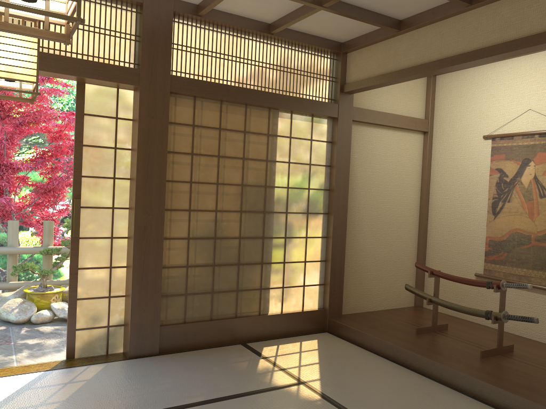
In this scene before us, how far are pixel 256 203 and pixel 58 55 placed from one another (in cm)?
207

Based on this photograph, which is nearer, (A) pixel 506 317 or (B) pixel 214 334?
(A) pixel 506 317

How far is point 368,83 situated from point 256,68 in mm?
1083

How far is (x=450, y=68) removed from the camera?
3807 mm

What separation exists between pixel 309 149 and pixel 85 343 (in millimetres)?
2727

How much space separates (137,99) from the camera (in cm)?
386

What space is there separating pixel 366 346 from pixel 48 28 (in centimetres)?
397

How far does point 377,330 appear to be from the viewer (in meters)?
4.58

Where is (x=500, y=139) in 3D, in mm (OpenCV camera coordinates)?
(2332, -670, 4849)

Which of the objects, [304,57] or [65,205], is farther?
[65,205]

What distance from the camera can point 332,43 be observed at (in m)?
4.80

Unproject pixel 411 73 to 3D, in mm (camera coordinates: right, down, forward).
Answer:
(1199, -1130, 4082)

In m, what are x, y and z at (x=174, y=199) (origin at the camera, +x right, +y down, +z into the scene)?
(-0.86, -0.04, 4.11)

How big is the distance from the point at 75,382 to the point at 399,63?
12.2 ft

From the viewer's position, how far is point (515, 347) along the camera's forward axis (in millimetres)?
4247

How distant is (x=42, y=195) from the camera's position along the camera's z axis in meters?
6.46

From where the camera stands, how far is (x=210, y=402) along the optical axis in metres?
3.14

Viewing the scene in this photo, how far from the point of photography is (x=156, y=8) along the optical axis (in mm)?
3858

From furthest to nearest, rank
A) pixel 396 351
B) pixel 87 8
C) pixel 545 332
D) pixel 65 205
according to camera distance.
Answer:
pixel 65 205 > pixel 545 332 > pixel 396 351 > pixel 87 8

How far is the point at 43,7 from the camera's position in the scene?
130cm

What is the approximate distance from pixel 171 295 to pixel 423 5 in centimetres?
322

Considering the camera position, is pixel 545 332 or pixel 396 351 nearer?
pixel 396 351

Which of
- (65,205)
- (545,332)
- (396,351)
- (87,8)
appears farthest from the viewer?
(65,205)
